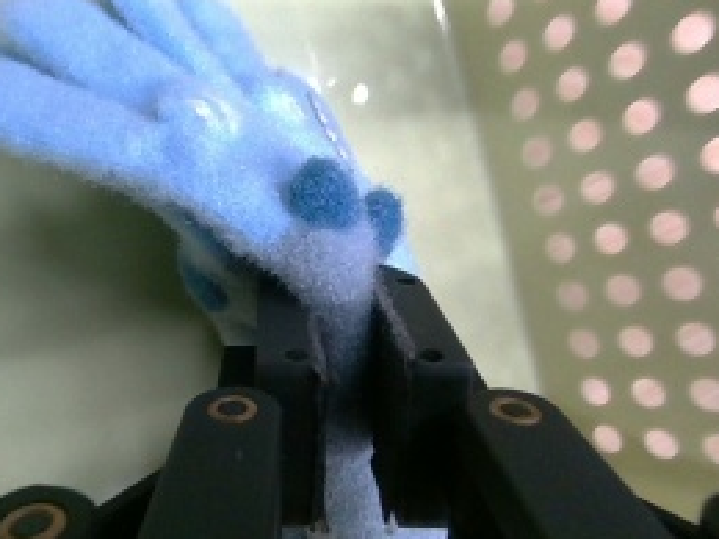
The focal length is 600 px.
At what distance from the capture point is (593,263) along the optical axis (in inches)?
7.29

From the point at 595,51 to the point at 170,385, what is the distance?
14.3cm

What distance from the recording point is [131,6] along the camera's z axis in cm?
10.0

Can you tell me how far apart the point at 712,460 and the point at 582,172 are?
0.280 feet

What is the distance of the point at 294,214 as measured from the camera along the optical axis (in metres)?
0.083

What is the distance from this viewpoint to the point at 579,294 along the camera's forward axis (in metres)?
0.190

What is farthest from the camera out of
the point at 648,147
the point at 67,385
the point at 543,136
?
the point at 543,136

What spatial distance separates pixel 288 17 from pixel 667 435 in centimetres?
15.9

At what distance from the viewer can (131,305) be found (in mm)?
135

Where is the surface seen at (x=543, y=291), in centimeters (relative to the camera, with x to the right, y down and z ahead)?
(5.8, 0.7, 19.9)

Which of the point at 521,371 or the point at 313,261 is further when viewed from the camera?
the point at 521,371

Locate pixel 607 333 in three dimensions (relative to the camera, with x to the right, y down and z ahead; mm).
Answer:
(72, 19, 186)

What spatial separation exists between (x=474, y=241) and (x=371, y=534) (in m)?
0.129

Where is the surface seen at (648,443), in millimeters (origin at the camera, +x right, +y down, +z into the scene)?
(83, 51, 185)

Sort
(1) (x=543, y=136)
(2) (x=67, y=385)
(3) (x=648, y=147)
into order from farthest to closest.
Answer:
(1) (x=543, y=136) > (3) (x=648, y=147) > (2) (x=67, y=385)

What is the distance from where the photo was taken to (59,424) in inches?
4.86

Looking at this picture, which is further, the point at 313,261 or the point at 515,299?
the point at 515,299

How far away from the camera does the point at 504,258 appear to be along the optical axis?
206mm

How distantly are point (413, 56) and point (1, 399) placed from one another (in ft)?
0.505

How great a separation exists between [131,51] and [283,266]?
0.043 m

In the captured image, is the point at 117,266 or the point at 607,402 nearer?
the point at 117,266

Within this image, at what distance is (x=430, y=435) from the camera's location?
68 millimetres

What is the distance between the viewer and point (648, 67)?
16.3cm
